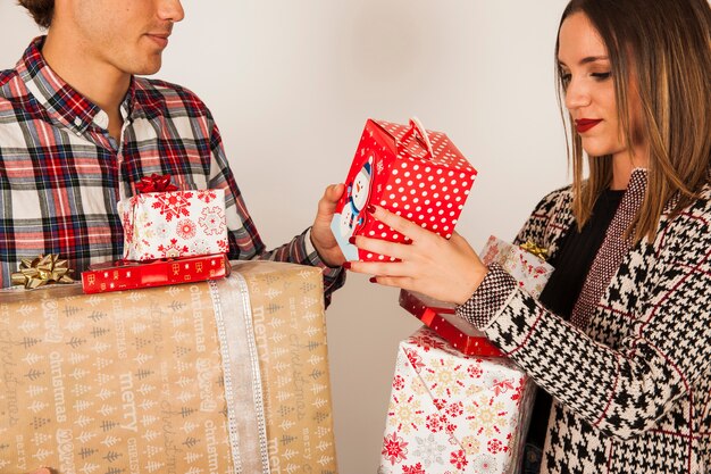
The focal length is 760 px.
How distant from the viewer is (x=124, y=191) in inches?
57.7

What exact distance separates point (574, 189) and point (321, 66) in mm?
1033

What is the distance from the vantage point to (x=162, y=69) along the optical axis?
229cm

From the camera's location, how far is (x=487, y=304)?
1270 millimetres

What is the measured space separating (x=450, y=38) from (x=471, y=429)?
1.48 metres

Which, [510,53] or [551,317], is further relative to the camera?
[510,53]

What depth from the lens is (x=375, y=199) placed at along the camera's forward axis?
120 centimetres

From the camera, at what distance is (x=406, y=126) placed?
1359 millimetres

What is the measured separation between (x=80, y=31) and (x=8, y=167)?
1.01 feet

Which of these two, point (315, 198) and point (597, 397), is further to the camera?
point (315, 198)

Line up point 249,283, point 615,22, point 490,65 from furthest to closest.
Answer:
point 490,65 > point 615,22 > point 249,283

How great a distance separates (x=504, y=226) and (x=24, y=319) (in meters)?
1.76

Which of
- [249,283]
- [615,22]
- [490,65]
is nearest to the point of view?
[249,283]

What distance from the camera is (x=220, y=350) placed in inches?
45.7

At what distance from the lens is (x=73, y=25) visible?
1.47 m

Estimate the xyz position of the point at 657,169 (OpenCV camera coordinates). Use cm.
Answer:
(54, -12, 136)

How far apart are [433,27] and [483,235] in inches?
27.1

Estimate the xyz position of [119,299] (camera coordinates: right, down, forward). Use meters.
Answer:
(-0.34, 0.09, 1.10)

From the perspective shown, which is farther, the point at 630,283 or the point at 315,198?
the point at 315,198

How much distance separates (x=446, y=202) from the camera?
48.3 inches

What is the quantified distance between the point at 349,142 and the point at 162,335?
4.64 ft

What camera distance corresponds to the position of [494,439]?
1.28 m

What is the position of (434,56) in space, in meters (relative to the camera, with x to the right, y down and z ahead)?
(0.25, -0.57, 2.42)
